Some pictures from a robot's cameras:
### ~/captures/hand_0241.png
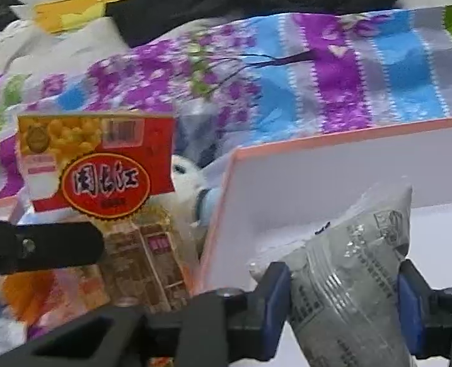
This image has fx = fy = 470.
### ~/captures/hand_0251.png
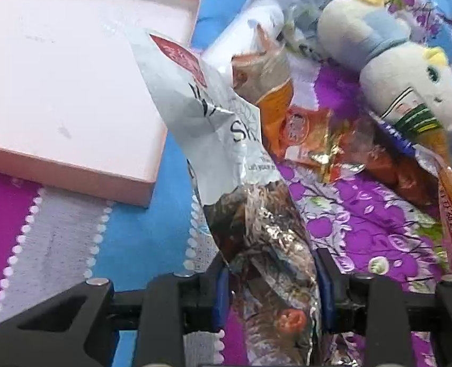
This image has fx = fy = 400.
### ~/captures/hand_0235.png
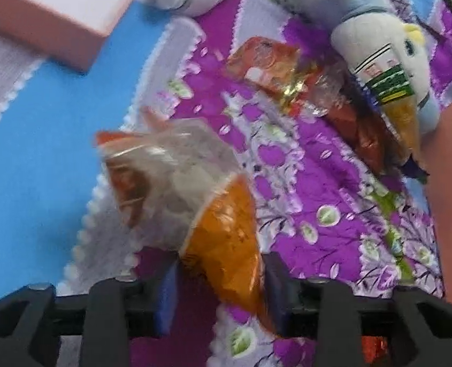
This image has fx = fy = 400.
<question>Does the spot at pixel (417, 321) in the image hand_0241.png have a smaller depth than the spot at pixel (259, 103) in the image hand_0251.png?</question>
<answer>Yes.</answer>
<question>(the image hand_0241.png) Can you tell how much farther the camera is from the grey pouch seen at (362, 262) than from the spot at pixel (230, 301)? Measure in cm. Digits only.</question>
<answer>2.6</answer>
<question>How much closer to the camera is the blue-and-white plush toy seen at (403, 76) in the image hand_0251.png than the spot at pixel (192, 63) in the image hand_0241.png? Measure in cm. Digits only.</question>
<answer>36.4</answer>
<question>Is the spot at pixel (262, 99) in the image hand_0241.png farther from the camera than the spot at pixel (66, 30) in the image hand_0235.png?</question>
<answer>Yes.</answer>
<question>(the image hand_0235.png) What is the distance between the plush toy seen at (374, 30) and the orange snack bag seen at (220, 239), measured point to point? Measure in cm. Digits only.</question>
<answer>36.9</answer>
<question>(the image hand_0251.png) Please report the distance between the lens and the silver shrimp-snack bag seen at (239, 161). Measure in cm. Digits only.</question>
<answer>14.1</answer>
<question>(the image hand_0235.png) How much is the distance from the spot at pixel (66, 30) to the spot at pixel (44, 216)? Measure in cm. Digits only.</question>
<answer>11.2</answer>
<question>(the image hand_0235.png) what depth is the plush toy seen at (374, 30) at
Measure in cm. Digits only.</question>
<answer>40.3</answer>
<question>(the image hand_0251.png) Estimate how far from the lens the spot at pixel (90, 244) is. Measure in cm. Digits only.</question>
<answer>26.7</answer>
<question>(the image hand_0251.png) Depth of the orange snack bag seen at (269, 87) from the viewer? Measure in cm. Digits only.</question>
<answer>35.0</answer>
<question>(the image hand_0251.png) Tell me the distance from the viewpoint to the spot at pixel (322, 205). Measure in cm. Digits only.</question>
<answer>35.4</answer>
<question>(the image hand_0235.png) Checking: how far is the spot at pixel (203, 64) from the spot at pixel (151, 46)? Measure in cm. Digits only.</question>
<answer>4.7</answer>
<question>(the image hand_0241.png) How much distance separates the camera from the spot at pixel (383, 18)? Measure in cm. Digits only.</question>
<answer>73.8</answer>
